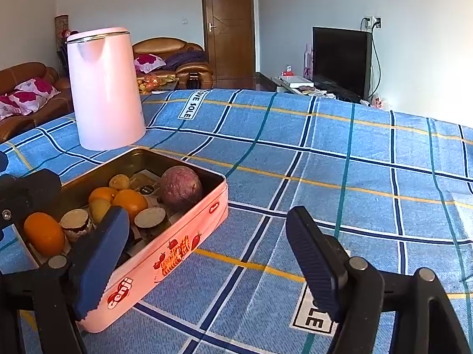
Someone mistakenly called the bigger of these two the smaller one. Which did they call smaller, the tall pink kettle or the purple round fruit seen at (180, 184)? -> the tall pink kettle
If the photo were read like a map with north at the top, which of the tall pink kettle or the purple round fruit seen at (180, 184) would be further north? -> the tall pink kettle
In a Cartesian frame with y pointing up over the image, would subtracting the y of the purple round fruit seen at (180, 184) from the y of the tall pink kettle give a negative or positive number? -> positive
To make 'the purple round fruit seen at (180, 184) is ___ the camera than the tall pink kettle' true, which would you put in the blank, farther from or closer to? -> closer to
One statement says the tall pink kettle is right of the image centre; another says it is left. Which should be accepted, the second or the first? -> the second
If the tall pink kettle were slid straight toward the purple round fruit seen at (180, 184), would it move left or right across the image? -> right
